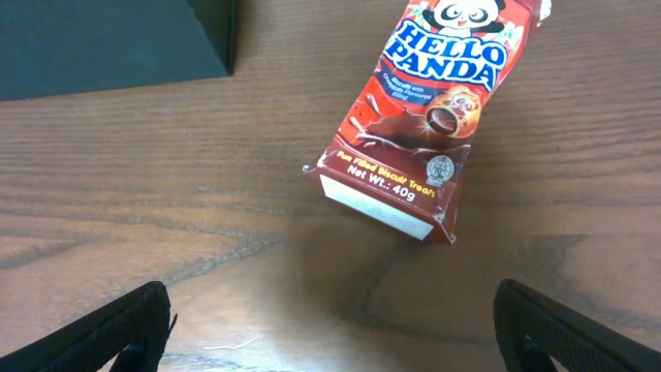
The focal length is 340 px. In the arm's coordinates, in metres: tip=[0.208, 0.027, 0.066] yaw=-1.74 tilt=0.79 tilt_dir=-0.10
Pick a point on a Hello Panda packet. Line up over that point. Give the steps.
Hello Panda packet: pixel (386, 169)
Going straight down, the gripper lands at: (339, 308)
Offset right in the picture ≈ 0.022 m
Offset up in the picture ≈ 0.055 m
Picture right, in the arm's axes = (cos(yaw), sin(yaw)) = (cos(-1.74), sin(-1.74)) = (-0.168, -0.986)
Picture up, in the arm's axes = (-sin(yaw), cos(yaw)) = (0.986, -0.168)
Move = offset right * picture right + offset up * picture up = 0.022 * (-0.168, -0.986) + 0.055 * (0.986, -0.168) = (0.051, -0.031) m
Target = tip + move = (0.208, 0.027) + (0.051, -0.031) = (0.259, -0.004) m
Distance to move = sqrt(0.051^2 + (-0.031)^2) = 0.060 m
Already lined up (within 0.02 m)? 0.060 >= 0.02, so no
